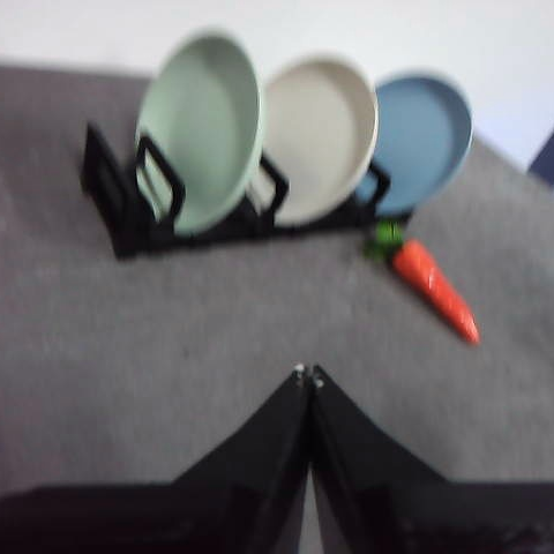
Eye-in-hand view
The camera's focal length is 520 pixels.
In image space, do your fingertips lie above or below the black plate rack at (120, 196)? Below.
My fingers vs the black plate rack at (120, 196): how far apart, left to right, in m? Left: 0.182 meters.
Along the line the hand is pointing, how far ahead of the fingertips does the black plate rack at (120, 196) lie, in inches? 15.3 inches.
